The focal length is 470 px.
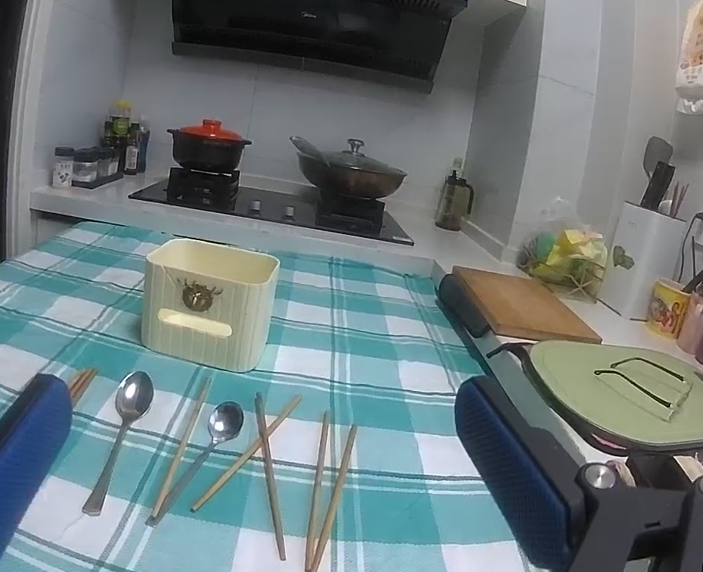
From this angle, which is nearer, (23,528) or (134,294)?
(23,528)

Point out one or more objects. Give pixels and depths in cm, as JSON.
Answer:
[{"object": "large spoon", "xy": [119, 435], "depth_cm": 39.4}, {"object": "cream utensil holder", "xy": [209, 310], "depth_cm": 53.6}, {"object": "small spoon", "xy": [206, 446], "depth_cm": 42.3}]

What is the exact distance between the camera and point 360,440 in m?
0.493

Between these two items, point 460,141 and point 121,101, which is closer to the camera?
point 121,101

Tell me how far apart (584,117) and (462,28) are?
2.011 ft

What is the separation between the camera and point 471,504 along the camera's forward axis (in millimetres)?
420

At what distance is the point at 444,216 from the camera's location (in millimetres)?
1518

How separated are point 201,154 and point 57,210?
42.3cm

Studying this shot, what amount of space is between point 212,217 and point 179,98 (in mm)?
661

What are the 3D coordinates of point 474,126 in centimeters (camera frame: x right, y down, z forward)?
(44.1, -53.2, 151.1)

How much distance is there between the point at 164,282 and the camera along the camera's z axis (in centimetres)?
52.7

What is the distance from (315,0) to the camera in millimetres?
1189

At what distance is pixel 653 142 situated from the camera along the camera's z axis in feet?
3.098

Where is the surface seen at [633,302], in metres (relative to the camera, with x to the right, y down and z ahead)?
(0.647, 0.054, 0.917)

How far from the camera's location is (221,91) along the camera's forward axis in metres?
1.431

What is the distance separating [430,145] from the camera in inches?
61.35

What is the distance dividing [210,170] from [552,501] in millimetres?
1282

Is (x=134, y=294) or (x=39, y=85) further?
(x=39, y=85)
